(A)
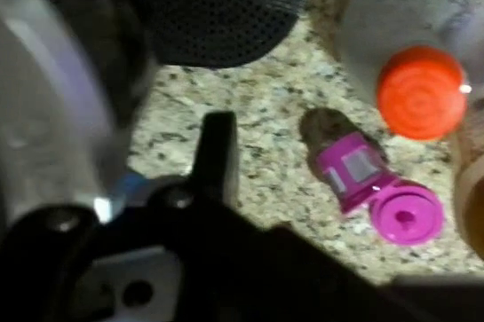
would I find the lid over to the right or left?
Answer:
right
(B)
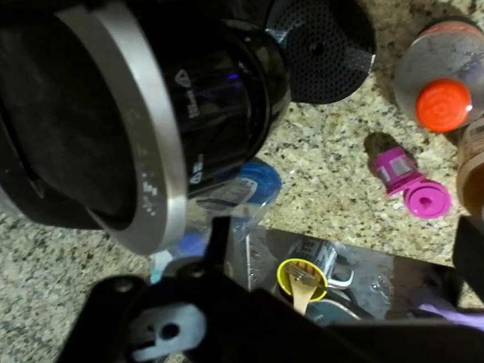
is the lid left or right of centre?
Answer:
right
